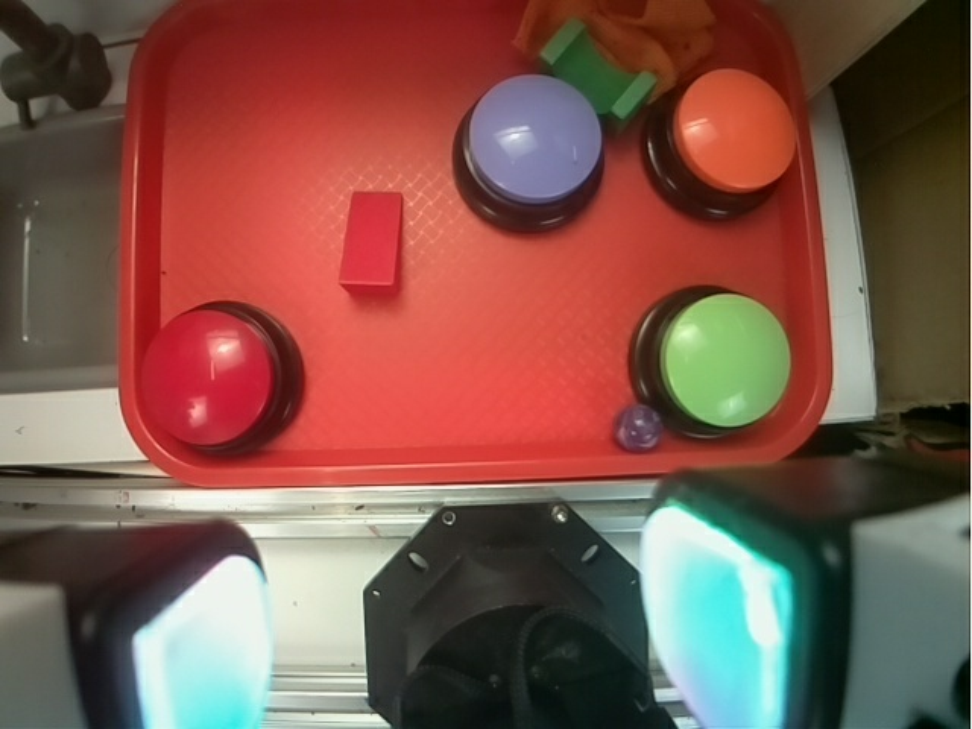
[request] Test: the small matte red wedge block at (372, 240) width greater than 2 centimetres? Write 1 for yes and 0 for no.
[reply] 1
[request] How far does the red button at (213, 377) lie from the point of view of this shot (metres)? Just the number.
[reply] 0.256
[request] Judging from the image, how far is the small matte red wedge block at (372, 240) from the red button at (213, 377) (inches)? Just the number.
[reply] 4.4
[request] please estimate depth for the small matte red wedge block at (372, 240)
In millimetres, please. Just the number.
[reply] 273
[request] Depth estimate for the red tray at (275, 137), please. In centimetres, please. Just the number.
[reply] 29.2
